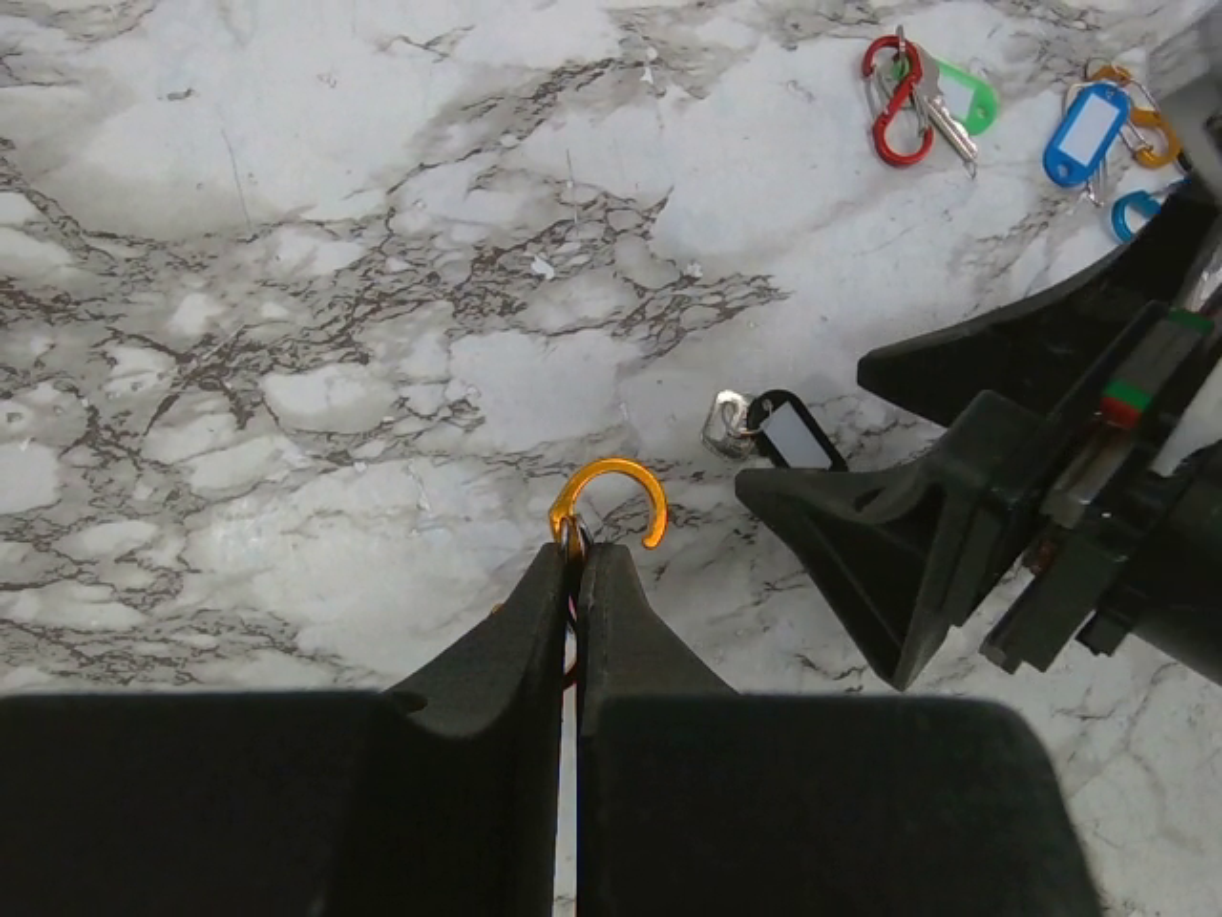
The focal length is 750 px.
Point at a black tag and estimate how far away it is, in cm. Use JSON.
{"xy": [791, 438], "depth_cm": 27.3}
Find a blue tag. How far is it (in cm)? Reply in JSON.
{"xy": [1096, 115], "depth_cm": 31.4}
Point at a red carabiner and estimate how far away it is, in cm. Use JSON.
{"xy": [898, 42], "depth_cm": 29.3}
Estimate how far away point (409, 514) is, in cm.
24.2
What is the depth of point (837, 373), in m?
0.282
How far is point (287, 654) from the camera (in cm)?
22.9
